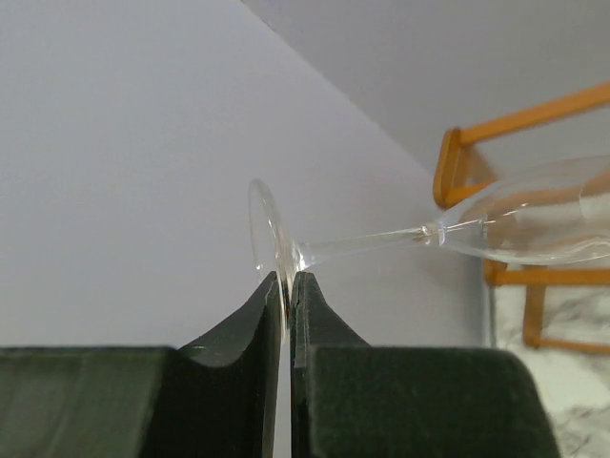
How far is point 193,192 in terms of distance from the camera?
0.35 meters

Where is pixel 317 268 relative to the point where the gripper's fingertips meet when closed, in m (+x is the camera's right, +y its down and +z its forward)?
(0.018, 0.022, 0.286)

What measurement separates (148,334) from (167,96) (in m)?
0.22

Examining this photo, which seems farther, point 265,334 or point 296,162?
point 296,162

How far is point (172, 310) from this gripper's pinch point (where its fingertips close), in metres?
0.20

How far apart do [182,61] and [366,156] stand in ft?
0.95

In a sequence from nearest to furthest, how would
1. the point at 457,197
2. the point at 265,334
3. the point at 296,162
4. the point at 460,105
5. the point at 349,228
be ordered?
the point at 265,334 → the point at 457,197 → the point at 296,162 → the point at 349,228 → the point at 460,105

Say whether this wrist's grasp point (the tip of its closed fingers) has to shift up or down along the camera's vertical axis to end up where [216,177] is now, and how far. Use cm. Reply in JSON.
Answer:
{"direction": "up", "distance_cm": 7.5}

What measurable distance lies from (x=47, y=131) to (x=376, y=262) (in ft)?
1.26

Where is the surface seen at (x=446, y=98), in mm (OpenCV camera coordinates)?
(204, -200, 550)

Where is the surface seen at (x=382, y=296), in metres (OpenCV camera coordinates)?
(0.099, 0.083, 0.499)

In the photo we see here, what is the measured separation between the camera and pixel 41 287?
25.5 cm

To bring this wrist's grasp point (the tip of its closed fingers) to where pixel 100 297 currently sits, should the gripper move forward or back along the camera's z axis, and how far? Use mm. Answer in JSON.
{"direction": "forward", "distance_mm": 128}

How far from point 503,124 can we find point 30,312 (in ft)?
1.54

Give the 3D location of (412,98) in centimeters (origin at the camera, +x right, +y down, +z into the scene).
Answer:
(15.6, -20.3, 56.1)

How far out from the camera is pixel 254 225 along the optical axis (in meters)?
0.39

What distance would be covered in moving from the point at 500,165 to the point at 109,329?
17.54 inches

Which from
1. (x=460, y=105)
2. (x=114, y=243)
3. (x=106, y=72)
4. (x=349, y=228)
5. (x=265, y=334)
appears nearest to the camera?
(x=265, y=334)

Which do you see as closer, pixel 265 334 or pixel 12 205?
pixel 265 334

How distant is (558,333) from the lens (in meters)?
0.54

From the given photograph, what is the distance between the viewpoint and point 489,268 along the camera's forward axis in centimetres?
47.6

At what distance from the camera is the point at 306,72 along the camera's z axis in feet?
1.70

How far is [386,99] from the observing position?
568 mm

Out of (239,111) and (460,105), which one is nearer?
(239,111)

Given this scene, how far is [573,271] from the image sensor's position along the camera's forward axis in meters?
0.41

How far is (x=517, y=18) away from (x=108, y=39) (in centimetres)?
44.8

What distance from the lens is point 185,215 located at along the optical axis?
342mm
